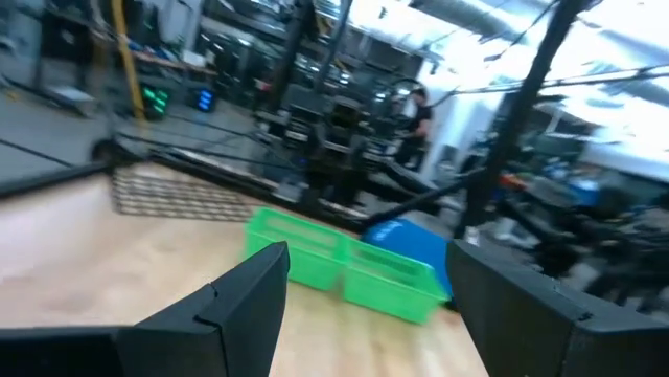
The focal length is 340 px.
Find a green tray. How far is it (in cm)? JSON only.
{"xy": [307, 272], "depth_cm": 48.4}
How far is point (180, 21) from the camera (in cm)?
480.3
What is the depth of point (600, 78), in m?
3.801
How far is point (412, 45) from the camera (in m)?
4.303
